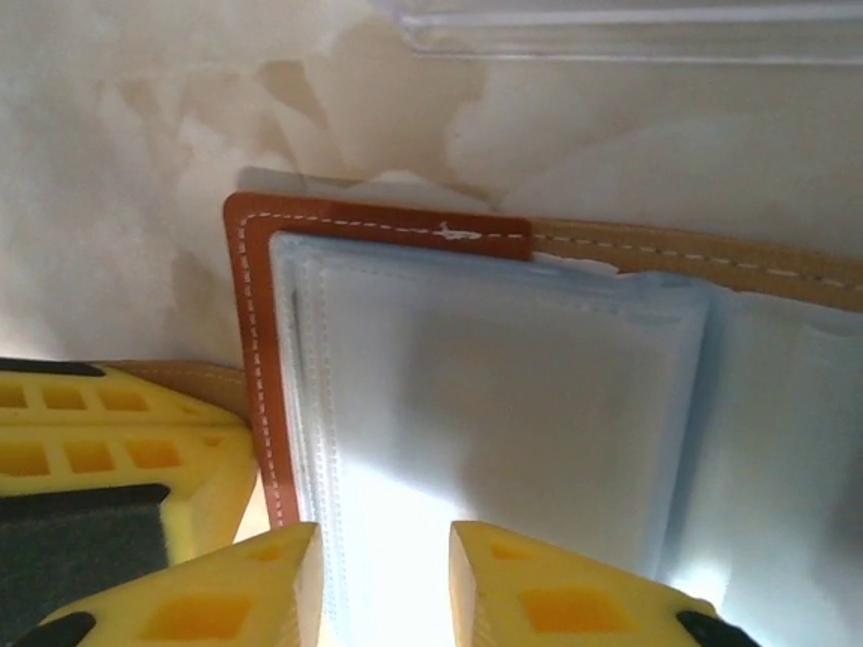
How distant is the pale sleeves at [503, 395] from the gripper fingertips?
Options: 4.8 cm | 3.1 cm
3.1 cm

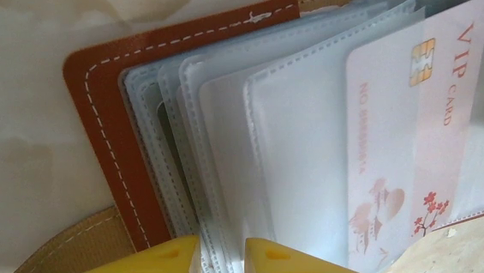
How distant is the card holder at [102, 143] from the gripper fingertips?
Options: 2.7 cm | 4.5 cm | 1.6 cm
4.5 cm

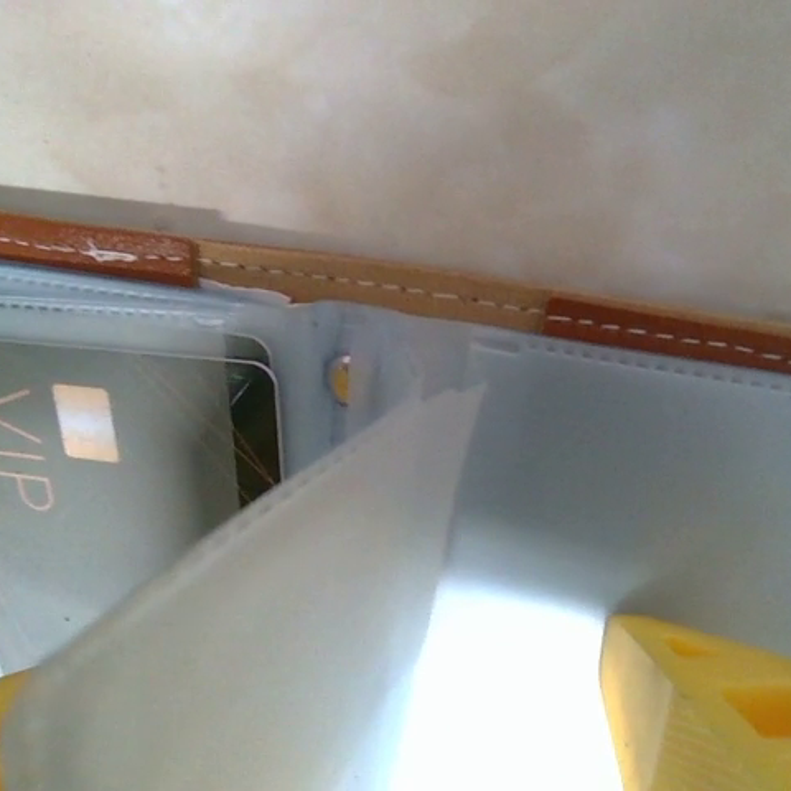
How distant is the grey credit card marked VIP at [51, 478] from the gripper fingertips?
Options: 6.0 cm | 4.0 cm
6.0 cm

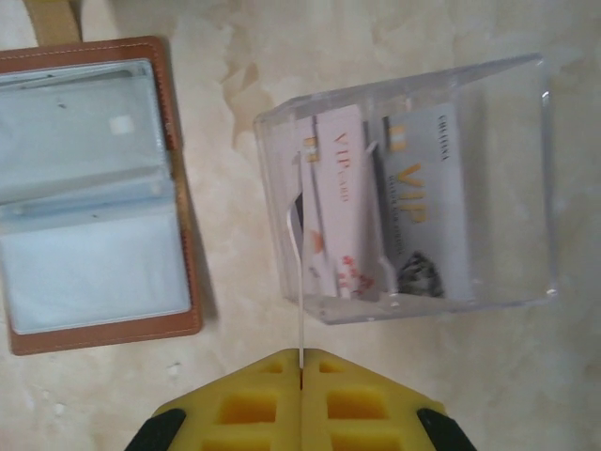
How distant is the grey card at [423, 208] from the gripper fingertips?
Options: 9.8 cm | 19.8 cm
9.8 cm

